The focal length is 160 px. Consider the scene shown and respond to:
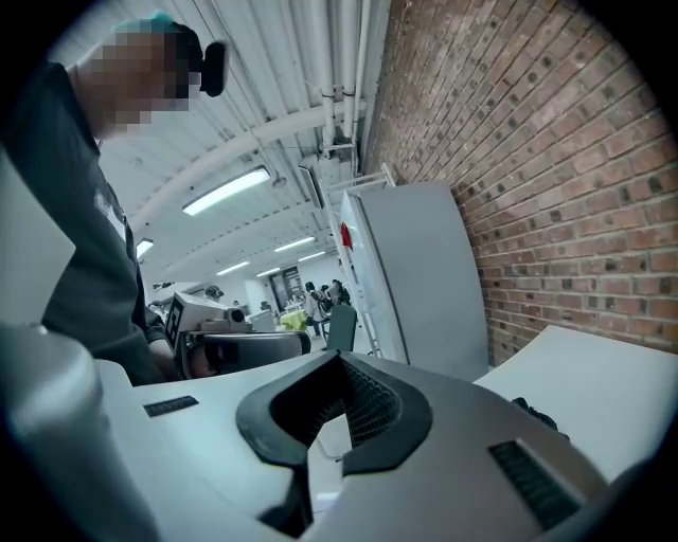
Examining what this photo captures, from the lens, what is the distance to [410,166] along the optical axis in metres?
1.013

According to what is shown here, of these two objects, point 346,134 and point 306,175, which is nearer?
point 346,134

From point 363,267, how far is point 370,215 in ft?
0.834

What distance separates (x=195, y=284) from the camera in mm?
3580

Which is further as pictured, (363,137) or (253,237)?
(253,237)

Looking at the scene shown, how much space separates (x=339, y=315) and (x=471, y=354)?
84.7 cm

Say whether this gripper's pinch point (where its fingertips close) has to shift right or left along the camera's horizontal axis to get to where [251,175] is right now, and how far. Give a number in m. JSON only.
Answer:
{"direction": "left", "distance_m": 0.937}

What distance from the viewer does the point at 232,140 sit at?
112.7 centimetres

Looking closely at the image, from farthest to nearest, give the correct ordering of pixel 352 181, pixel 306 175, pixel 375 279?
pixel 306 175 → pixel 352 181 → pixel 375 279

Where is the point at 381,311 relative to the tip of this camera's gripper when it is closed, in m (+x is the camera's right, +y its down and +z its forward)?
(0.193, 0.124, 0.577)

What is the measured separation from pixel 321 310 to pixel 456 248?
8.651 feet

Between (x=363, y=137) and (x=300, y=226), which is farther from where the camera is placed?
(x=300, y=226)

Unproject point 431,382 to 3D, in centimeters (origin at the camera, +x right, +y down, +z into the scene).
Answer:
(4.5, 5.5, 6.3)

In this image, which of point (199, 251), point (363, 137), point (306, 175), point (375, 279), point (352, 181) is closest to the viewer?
point (375, 279)

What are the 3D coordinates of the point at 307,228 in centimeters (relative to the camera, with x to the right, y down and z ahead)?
(-81.3, -110.9, 390.3)

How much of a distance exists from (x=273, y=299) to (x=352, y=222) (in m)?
3.802

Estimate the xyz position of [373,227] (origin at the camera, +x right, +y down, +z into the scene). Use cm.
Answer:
(14.3, -19.2, 65.8)

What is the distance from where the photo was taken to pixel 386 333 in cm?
72.5

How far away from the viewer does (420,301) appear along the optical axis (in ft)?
2.138

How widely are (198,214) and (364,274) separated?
3051 mm

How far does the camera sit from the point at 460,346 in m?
0.648

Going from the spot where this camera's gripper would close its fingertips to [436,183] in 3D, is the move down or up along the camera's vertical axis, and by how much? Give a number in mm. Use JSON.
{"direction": "up", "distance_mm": 499}

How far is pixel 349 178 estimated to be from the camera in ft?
7.096

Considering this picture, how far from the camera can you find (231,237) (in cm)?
311.6

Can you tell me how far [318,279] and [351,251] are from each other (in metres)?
3.153

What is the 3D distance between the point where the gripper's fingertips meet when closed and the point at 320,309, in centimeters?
298.1

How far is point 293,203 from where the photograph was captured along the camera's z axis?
9.761ft
